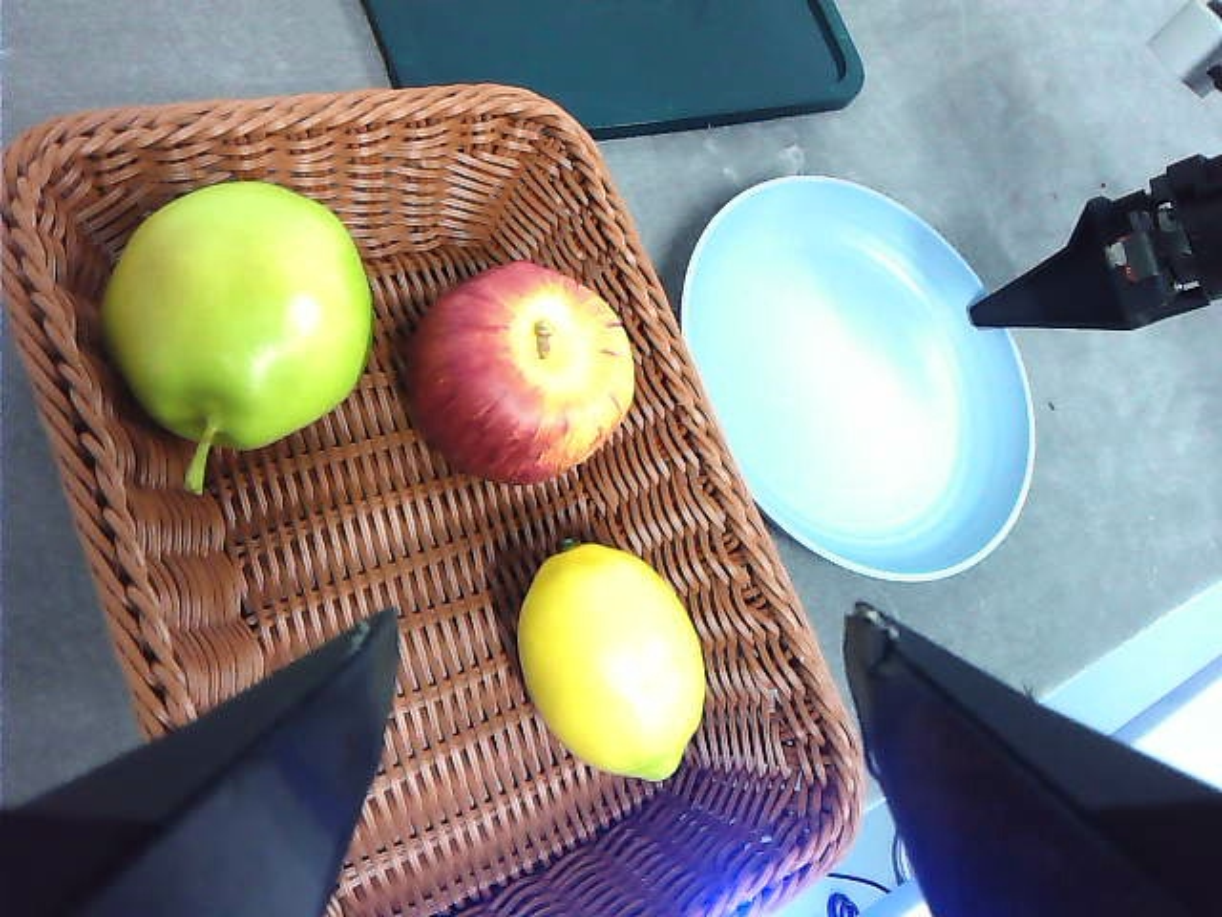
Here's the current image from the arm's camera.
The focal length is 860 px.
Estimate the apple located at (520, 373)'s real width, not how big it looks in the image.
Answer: About 74 mm.
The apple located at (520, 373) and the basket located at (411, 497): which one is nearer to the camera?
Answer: The apple.
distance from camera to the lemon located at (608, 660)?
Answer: About 267 mm.
